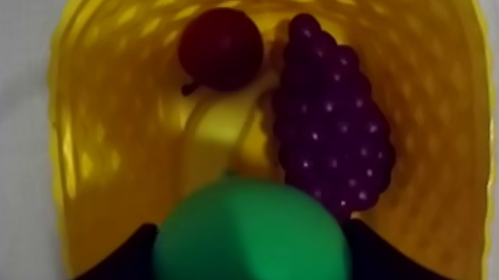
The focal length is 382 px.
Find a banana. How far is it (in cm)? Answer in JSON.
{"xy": [217, 133], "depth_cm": 23.9}
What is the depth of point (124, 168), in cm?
21.0
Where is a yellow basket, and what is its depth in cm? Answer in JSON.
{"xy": [103, 130], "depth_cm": 19.6}
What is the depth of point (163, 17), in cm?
20.9
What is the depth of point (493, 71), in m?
0.228
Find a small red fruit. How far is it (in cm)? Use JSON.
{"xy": [220, 48], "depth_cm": 21.8}
